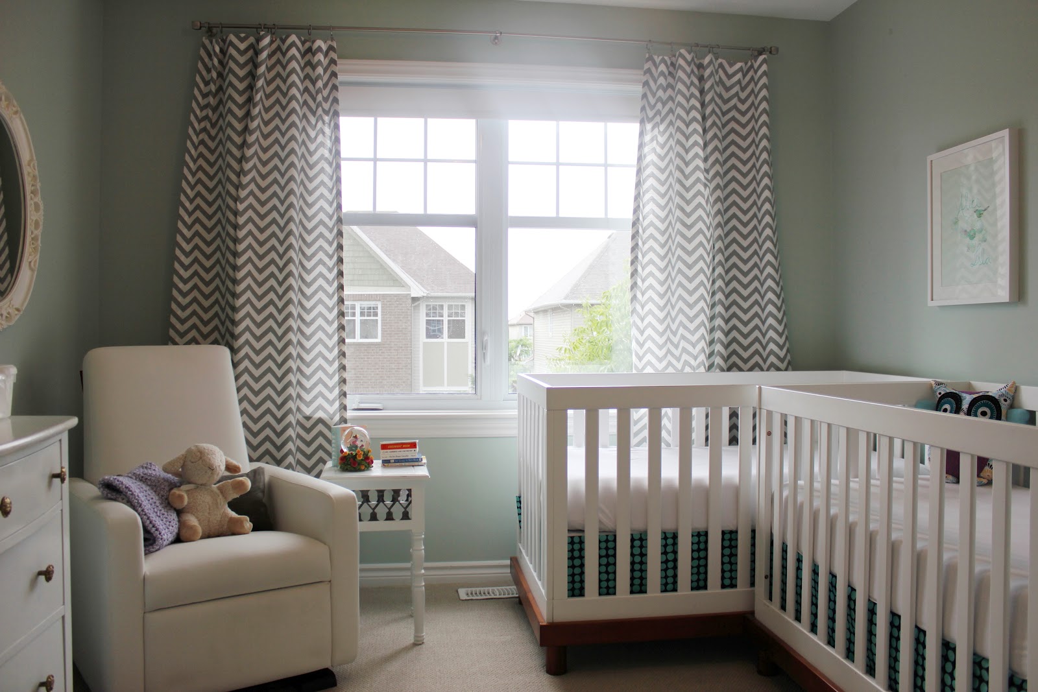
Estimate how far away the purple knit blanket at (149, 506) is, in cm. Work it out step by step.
Edges: (107, 475), (162, 548)
Physical size ≈ 24.7 cm
Size in pixels = √((162 - 107)² + (548 - 475)²) = 91 px
Focal length ≈ 670 px
Depth = focal length · physical size / size in pixels = 670 · 24.7 / 91 = 181.9 cm
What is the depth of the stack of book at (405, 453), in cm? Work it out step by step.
Edges: (380, 457), (423, 455)
Physical size ≈ 15.2 cm
Size in pixels = √((423 - 380)² + (457 - 455)²) = 43 px
Depth = focal length · physical size / size in pixels = 670 · 15.2 / 43 = 236.8 cm
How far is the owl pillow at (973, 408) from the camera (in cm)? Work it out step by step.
Edges: (977, 391), (978, 485)
Physical size ≈ 28.5 cm
Size in pixels = √((978 - 977)² + (485 - 391)²) = 94 px
Depth = focal length · physical size / size in pixels = 670 · 28.5 / 94 = 203.1 cm
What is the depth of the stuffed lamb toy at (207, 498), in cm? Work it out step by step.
Edges: (205, 443), (205, 538)
Physical size ≈ 27.6 cm
Size in pixels = 538 - 443 = 95 px
Depth = focal length · physical size / size in pixels = 670 · 27.6 / 95 = 194.7 cm
